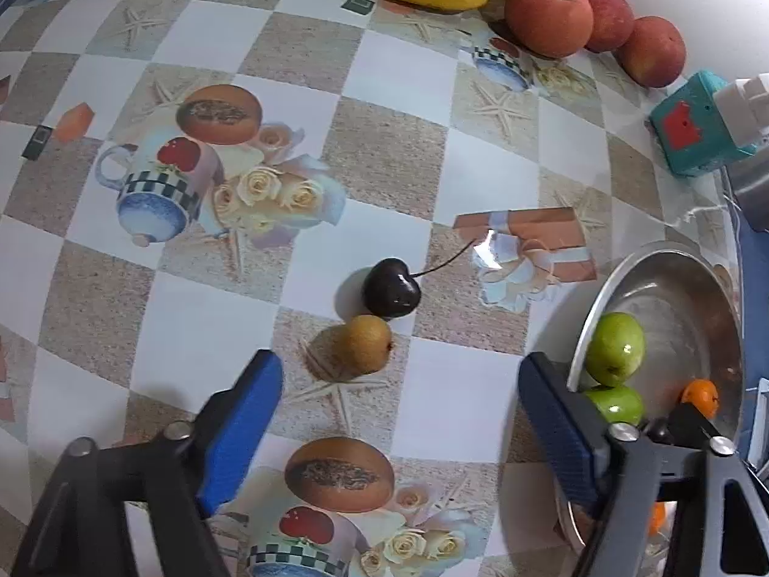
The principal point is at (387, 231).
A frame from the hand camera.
Q: If the camera's axes are x right, y down, z forward, what are the coordinates of the dark cherry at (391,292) relative to the camera, in inches?
A: (-0.1, 0.7, 6.6)
